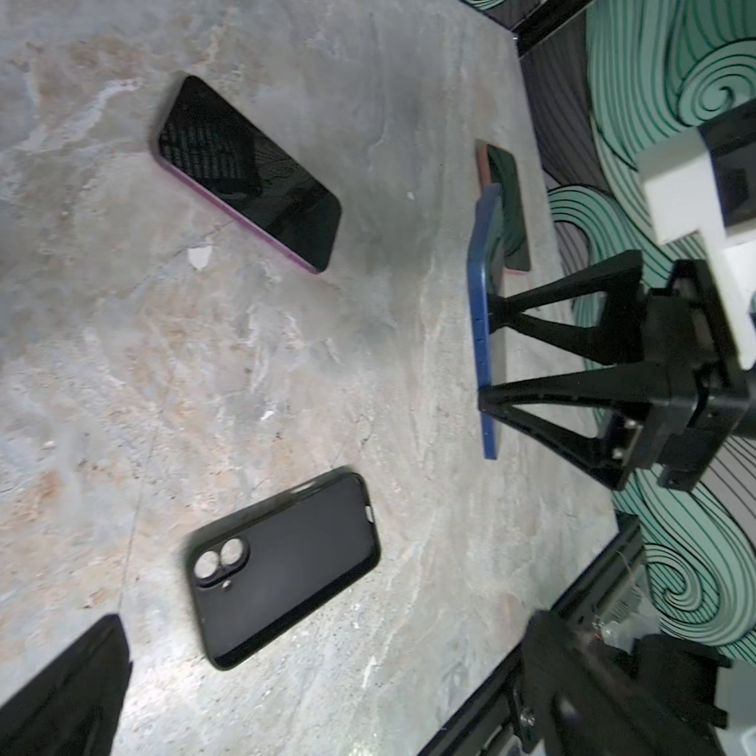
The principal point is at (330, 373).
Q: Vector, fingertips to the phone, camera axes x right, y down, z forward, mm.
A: (80, -104, 118)
